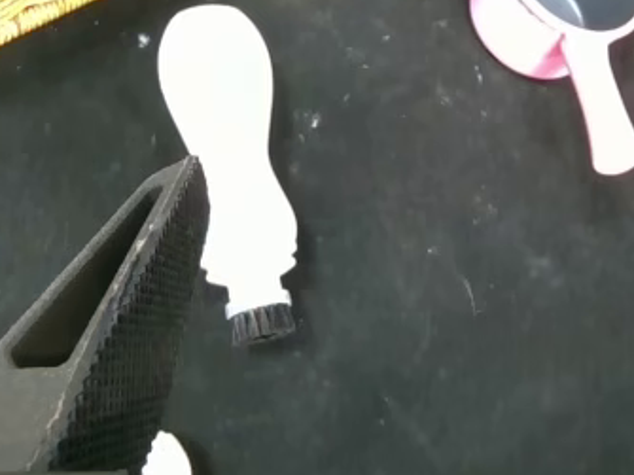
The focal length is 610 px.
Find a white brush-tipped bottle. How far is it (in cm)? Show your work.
Position in the image: (216, 69)
Edge pixels: (200, 6), (277, 336)
Size in the image = √((277 - 200)² + (336 - 6)²) = 339 px
Physical size ≈ 14.7 cm
Distance = focal length × physical size / size in the image = 610 × 14.7 / 339 = 26.5 cm
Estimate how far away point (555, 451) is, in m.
0.282
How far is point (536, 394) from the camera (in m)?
0.289
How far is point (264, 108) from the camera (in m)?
0.274
